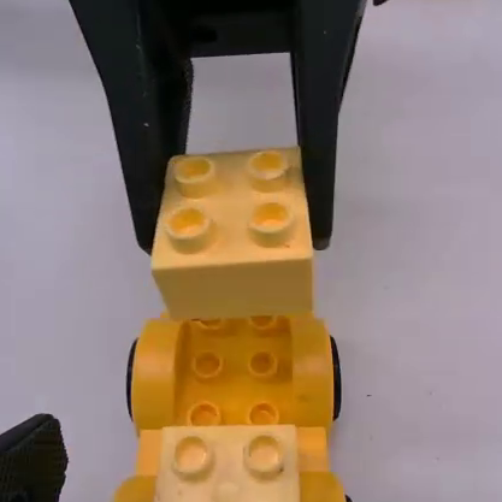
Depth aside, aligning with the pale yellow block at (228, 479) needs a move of 13 mm to the left and 12 mm down.
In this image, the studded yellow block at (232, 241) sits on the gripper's left.
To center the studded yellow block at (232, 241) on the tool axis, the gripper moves 11 mm to the left and 36 mm up.
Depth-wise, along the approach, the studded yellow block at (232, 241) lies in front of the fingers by 17 mm.
